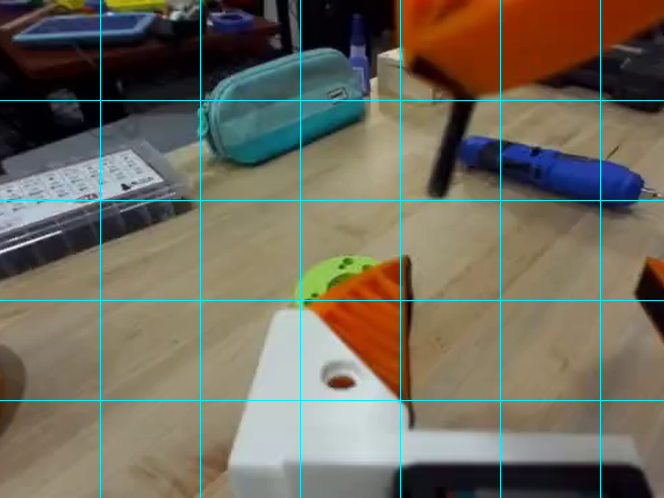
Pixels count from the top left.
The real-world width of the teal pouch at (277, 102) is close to 10.4 cm.
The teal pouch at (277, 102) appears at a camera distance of 61.9 cm.
